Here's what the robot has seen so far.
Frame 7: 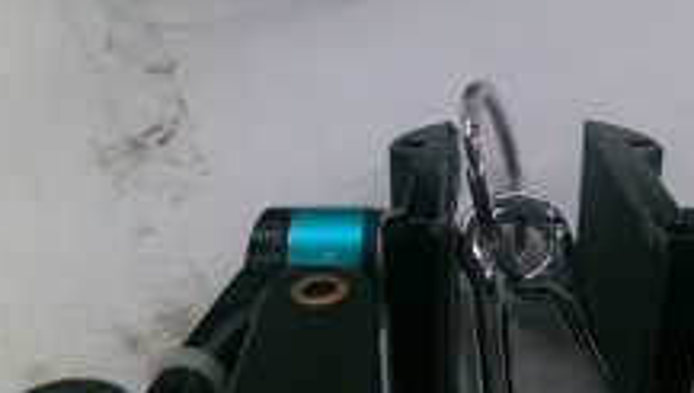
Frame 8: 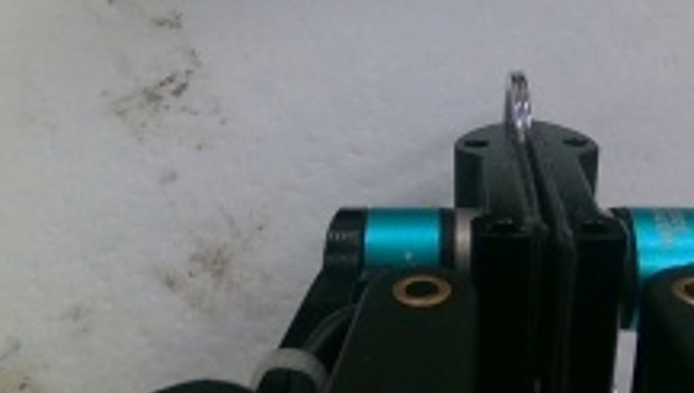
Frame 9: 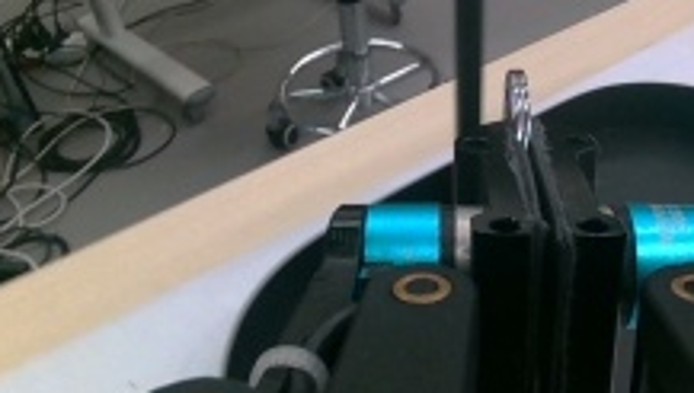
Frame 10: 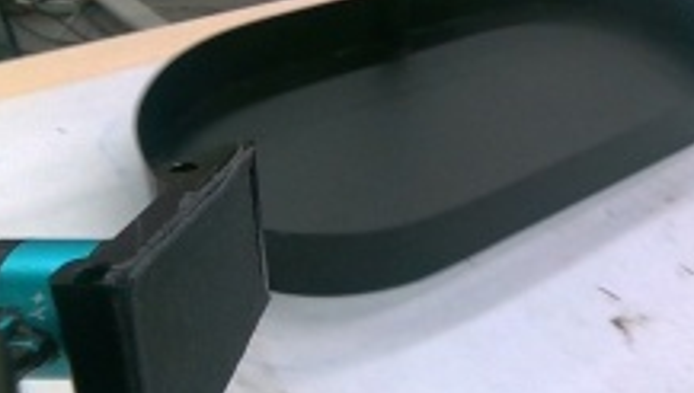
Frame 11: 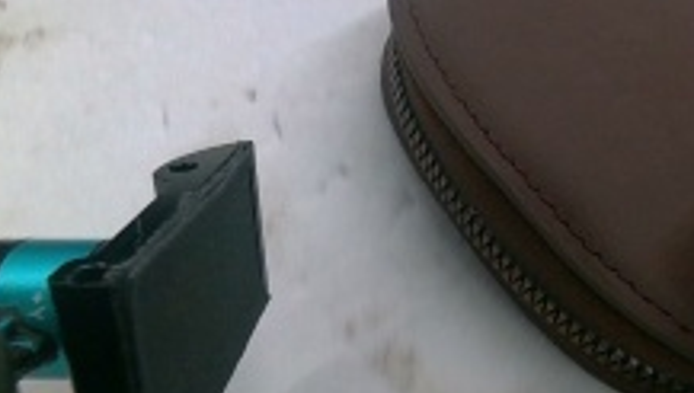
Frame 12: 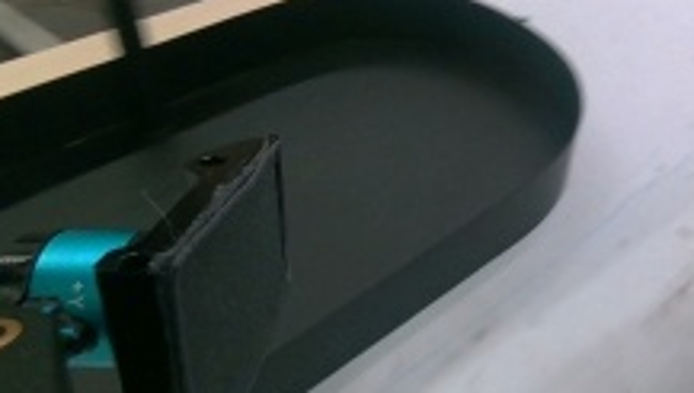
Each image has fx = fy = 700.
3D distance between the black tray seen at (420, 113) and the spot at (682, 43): 15.7 centimetres
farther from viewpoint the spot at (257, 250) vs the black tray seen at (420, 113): the black tray seen at (420, 113)
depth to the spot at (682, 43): 34.7 centimetres
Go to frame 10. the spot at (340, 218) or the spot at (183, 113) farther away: the spot at (183, 113)
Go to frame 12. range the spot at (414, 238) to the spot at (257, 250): 16.3 centimetres
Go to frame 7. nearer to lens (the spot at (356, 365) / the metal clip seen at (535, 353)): the spot at (356, 365)
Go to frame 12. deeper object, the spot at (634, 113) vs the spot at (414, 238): the spot at (634, 113)
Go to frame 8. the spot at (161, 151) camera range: 13.3 centimetres
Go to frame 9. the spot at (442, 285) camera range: 7.4 centimetres
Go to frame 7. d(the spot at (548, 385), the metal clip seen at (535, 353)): 0.5 centimetres
